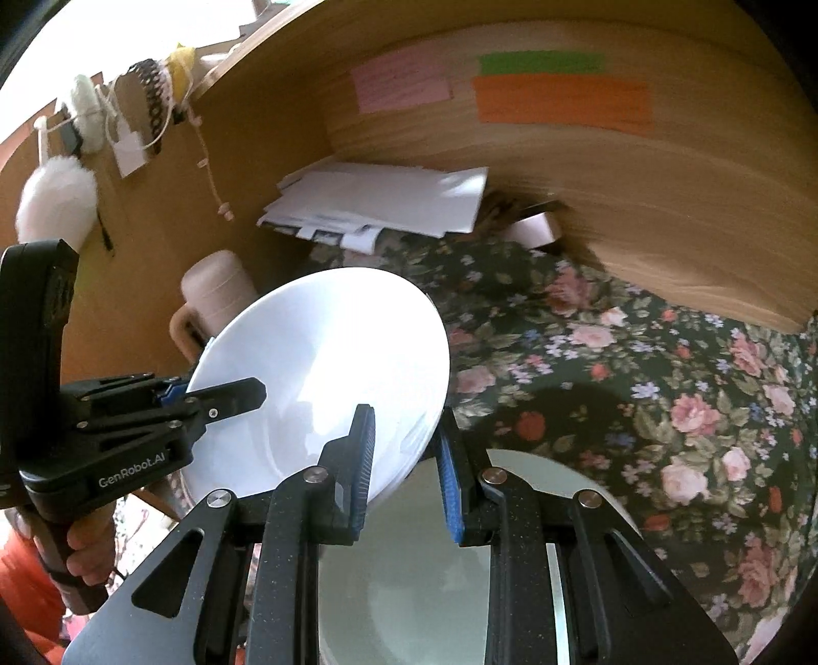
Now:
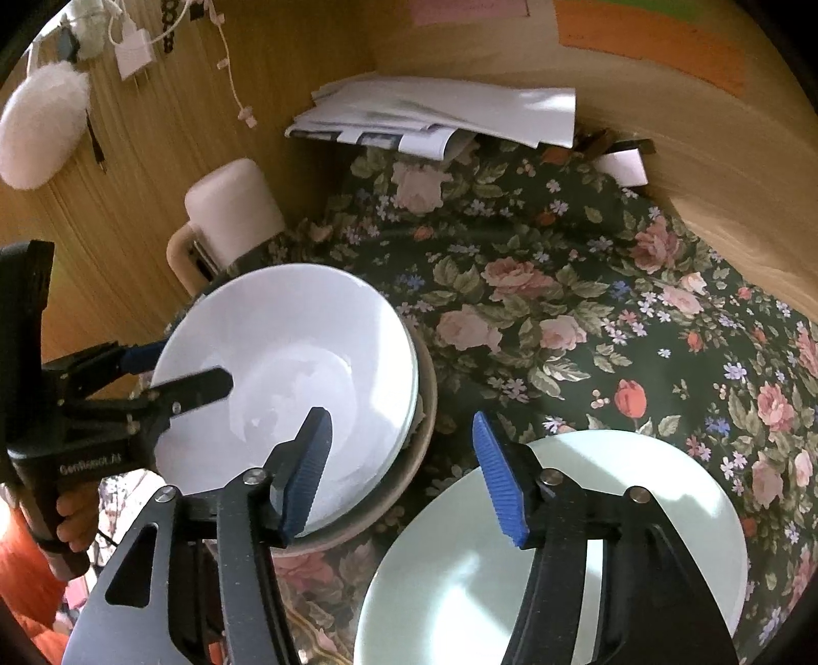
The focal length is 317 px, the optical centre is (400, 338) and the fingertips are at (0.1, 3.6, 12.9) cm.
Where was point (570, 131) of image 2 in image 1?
[473, 215]
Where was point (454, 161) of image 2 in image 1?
[387, 248]
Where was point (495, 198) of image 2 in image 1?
[422, 275]
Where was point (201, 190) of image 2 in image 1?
[193, 276]
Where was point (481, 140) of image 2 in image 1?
[405, 232]
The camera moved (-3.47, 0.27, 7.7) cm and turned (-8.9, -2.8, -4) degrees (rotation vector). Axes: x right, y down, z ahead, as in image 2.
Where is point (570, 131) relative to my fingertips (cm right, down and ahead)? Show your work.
In image 1: (473, 215)
Lens distortion: too large to triangulate
Estimated depth ≈ 16.5 cm
Right of the camera ≈ 12.1 cm
Down from the camera ≈ -14.8 cm
Offset = (right, down, depth) - fingertips = (12.1, -14.8, 16.5) - (0.1, 3.6, 12.9) = (12.0, -18.4, 3.6) cm
Between the fingers? no
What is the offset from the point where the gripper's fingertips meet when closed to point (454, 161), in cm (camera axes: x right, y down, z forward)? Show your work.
In image 1: (387, 248)
Lens distortion: too large to triangulate
Estimated depth ≈ 23.7 cm
Right of the camera ≈ 4.6 cm
Down from the camera ≈ -15.1 cm
Offset = (right, down, depth) - fingertips = (4.6, -15.1, 23.7) - (0.1, 3.6, 12.9) = (4.5, -18.7, 10.8) cm
Between the fingers? no
